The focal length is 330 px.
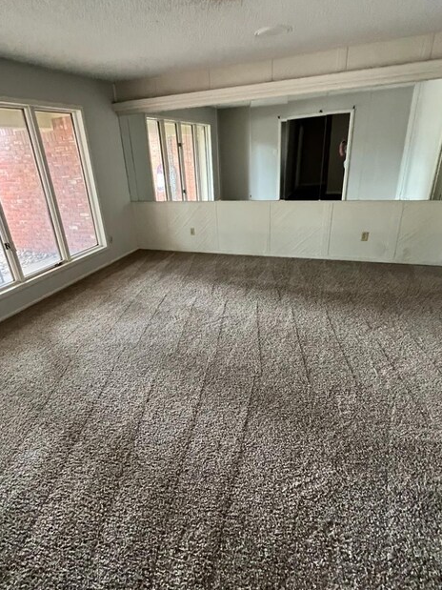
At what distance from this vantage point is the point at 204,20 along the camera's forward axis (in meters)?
2.32

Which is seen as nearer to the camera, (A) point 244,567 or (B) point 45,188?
(A) point 244,567

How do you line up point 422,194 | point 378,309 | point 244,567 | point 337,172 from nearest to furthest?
point 244,567 < point 378,309 < point 422,194 < point 337,172

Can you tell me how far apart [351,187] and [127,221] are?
125 inches

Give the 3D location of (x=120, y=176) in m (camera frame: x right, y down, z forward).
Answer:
(-1.45, -1.68, 4.59)

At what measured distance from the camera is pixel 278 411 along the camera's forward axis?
1.90 metres

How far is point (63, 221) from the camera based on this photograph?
371cm

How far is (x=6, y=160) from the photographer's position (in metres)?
3.07

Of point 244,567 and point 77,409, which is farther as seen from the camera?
point 77,409

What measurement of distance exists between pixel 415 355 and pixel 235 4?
2.61 meters

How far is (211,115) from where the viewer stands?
16.6ft

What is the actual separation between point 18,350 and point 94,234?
85.5 inches

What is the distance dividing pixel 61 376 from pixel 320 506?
70.5 inches

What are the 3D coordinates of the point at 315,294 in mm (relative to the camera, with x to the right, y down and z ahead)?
(950, -7, 3357)

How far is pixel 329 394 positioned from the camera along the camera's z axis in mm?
2017

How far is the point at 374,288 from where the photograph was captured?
11.2ft

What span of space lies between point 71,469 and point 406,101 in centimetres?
510

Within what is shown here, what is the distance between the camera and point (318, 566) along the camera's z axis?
120cm

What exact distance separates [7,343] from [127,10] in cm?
260

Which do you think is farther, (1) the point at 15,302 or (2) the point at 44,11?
(1) the point at 15,302

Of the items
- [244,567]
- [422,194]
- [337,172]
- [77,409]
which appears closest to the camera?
[244,567]

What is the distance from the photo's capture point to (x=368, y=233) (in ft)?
13.4

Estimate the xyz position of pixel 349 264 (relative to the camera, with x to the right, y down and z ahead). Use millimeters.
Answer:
(1577, -375, 4133)
